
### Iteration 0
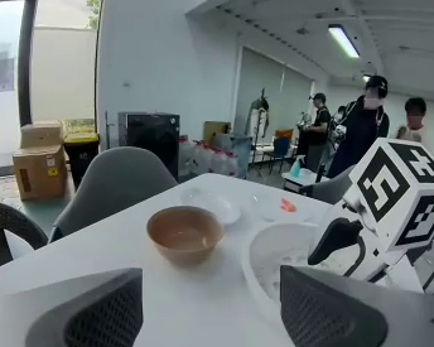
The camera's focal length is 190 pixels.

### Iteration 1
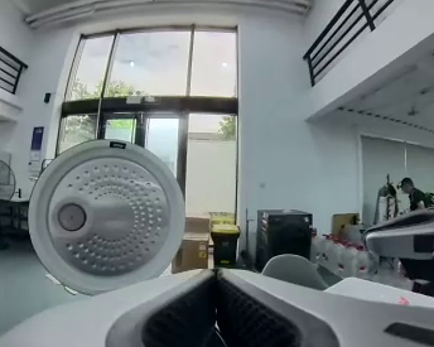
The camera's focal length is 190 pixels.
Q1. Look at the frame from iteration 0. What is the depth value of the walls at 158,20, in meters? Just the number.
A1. 2.62

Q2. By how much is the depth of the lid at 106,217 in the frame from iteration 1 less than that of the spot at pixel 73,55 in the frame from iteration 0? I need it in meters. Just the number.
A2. 1.95

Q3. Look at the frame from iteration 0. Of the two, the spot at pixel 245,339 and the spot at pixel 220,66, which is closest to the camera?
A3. spot at pixel 245,339

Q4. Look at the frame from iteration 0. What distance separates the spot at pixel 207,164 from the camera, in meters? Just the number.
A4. 3.25

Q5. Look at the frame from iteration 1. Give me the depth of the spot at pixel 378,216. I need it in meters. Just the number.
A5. 3.35

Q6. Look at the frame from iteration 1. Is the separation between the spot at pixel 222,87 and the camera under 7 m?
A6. Yes.

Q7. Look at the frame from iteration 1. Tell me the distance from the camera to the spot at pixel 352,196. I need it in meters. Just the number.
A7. 3.69

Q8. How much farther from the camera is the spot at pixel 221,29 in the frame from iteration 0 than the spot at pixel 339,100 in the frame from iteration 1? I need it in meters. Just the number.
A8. 0.67

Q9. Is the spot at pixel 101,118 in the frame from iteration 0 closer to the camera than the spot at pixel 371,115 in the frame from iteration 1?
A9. Yes.

